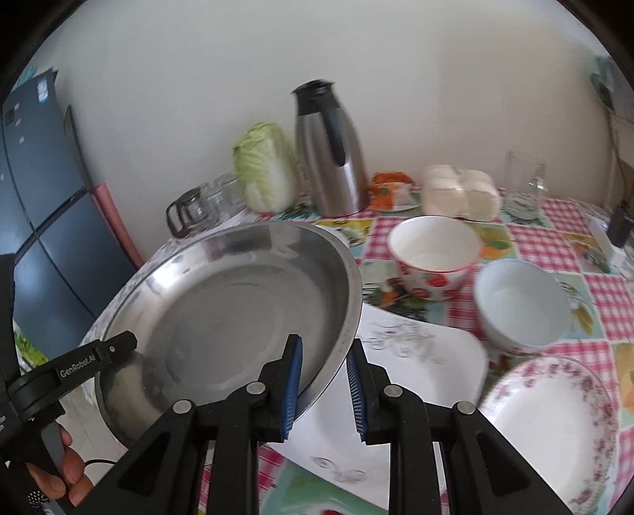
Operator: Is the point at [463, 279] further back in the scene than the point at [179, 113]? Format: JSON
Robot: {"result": false}
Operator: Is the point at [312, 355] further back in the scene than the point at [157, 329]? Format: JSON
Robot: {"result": false}
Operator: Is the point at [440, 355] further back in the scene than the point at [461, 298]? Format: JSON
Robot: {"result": false}
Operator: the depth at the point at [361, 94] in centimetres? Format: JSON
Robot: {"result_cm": 44.2}
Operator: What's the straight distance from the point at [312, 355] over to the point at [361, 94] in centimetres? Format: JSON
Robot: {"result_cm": 57.0}
